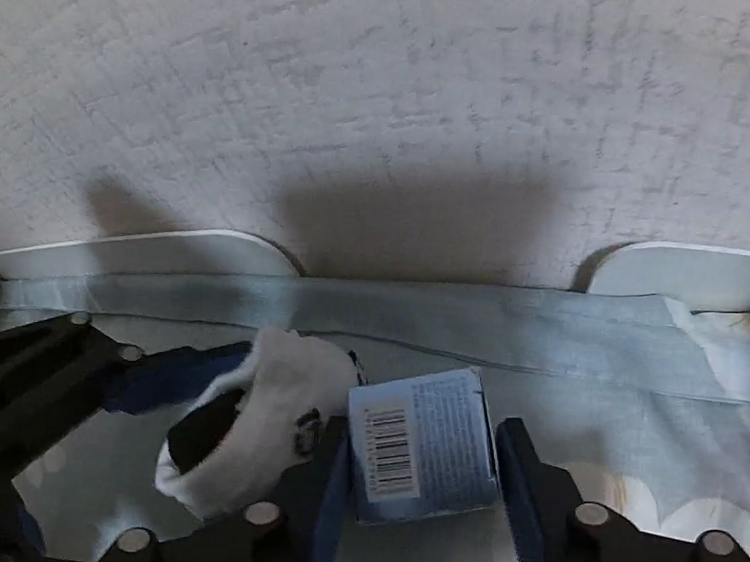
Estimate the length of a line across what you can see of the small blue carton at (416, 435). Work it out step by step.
Physical size ≈ 3.7 cm
Edge pixels: (407, 378), (431, 518)
Size in pixels = √((431 − 407)² + (518 − 378)²) = 142 px
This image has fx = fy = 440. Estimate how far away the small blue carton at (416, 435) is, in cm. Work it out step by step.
Distance from the camera = focal length × physical size ÷ size in pixels = 440 × 3.7 ÷ 142 = 11.5 cm
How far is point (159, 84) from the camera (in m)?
0.106
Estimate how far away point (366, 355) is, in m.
0.158
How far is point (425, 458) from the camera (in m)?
0.107
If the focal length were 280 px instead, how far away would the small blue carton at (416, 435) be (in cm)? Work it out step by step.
Distance from the camera = focal length × physical size ÷ size in pixels = 280 × 3.7 ÷ 142 = 7.3 cm
